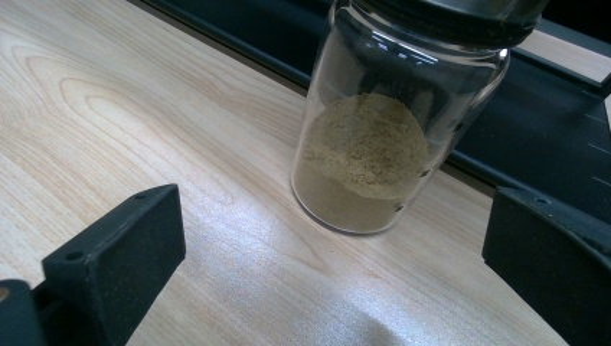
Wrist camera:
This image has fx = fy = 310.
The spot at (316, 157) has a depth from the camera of 5.8 inches.
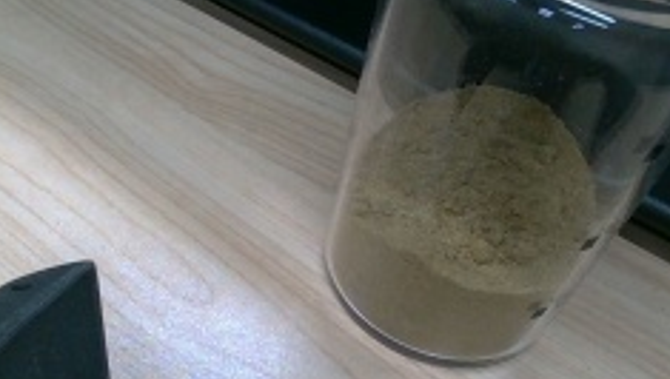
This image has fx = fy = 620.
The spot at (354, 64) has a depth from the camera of 9.7 inches.
